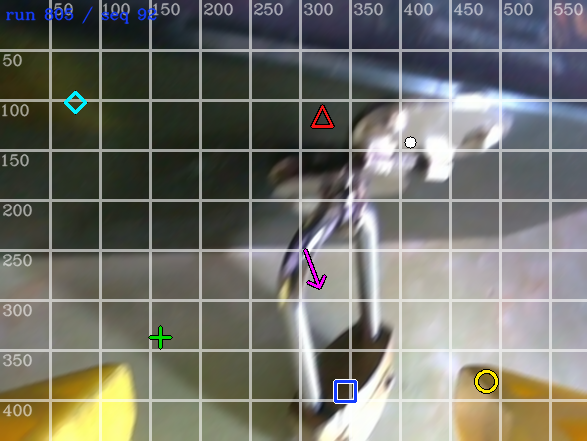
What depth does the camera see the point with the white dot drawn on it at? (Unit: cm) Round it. Approximately 6cm
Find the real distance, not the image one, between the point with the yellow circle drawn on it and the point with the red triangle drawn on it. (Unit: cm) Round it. Approximately 6cm
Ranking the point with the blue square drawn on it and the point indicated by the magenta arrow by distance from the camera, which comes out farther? The point indicated by the magenta arrow
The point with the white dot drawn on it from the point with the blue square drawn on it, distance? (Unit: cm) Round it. Approximately 6cm
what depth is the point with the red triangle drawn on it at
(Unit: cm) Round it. Approximately 5cm
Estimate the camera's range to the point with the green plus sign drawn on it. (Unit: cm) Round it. Approximately 11cm
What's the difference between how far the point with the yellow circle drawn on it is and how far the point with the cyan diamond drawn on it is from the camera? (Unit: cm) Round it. Approximately 4cm
